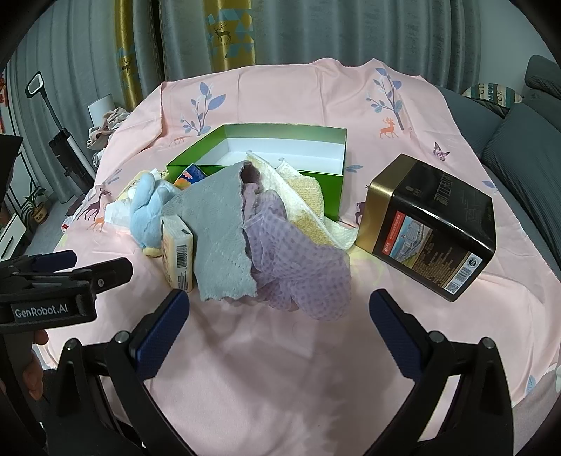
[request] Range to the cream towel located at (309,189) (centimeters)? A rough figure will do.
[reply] Somewhere near 23 cm.
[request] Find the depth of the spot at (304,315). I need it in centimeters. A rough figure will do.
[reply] Roughly 20 cm.
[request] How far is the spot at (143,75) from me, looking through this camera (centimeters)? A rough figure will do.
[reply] The spot at (143,75) sits about 71 cm away.
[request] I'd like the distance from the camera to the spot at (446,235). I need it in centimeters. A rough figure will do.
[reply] That's 15 cm.
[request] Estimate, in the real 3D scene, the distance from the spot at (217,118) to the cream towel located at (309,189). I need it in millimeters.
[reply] Close to 510 mm.
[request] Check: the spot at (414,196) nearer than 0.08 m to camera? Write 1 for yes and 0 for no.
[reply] 0
